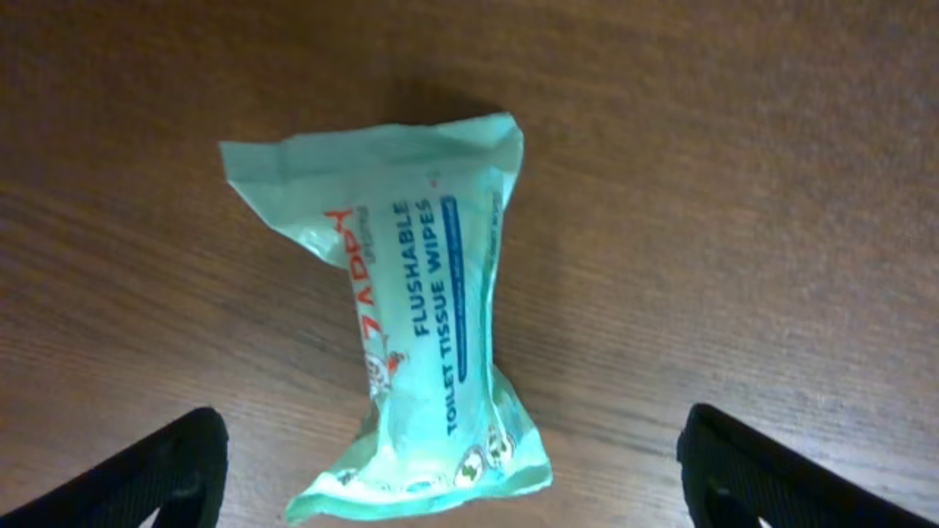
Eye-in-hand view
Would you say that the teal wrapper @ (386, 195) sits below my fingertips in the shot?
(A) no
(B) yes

(A)

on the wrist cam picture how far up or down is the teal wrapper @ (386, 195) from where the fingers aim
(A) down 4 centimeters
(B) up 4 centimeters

(B)

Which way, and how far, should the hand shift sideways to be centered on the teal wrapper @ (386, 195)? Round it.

left 2 centimeters

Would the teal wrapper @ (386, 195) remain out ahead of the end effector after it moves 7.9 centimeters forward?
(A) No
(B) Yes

(A)

